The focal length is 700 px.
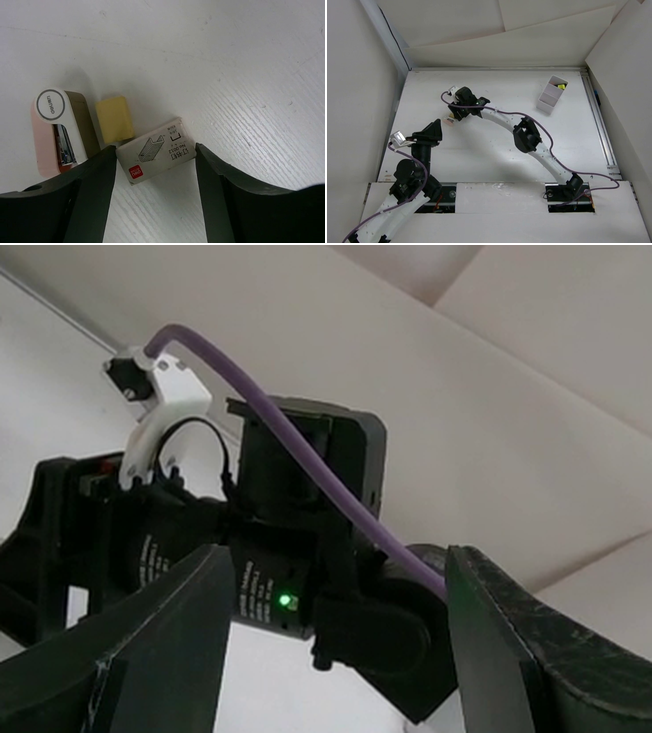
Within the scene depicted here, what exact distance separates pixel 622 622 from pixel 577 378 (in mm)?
382

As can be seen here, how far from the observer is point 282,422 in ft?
1.00

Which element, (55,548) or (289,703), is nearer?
(55,548)

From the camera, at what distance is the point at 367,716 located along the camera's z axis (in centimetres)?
66.5

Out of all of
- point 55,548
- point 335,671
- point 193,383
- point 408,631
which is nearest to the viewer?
point 408,631

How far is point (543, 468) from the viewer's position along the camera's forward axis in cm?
92.0

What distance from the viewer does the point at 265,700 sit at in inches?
22.30

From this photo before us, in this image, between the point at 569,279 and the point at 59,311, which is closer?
the point at 59,311

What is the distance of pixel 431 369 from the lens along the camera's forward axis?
79.8 centimetres

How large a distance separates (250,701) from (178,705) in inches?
18.32

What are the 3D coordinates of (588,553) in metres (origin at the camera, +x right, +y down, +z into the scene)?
(0.407, 0.100, 1.050)

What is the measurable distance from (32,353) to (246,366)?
0.24m

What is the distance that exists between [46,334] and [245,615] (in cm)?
42.0

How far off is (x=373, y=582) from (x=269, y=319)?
48.6 cm

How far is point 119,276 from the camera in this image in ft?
2.29

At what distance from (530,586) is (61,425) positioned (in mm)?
774

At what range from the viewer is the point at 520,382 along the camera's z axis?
32.29 inches

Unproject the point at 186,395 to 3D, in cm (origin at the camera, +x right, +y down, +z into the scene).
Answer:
(-7.3, -4.9, 37.2)

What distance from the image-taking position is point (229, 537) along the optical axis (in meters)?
0.34

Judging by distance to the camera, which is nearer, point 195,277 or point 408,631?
point 408,631

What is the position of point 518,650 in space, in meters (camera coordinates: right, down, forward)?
(0.024, 0.020, 0.086)

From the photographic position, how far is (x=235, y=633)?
59.0cm

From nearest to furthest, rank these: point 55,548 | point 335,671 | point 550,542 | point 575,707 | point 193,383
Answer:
point 575,707 → point 55,548 → point 193,383 → point 335,671 → point 550,542
